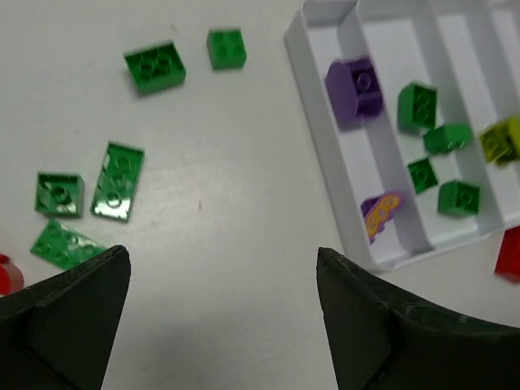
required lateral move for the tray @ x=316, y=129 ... right
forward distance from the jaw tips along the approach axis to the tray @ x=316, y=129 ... 8.3 in
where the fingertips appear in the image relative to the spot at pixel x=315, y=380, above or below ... above
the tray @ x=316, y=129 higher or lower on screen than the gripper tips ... higher
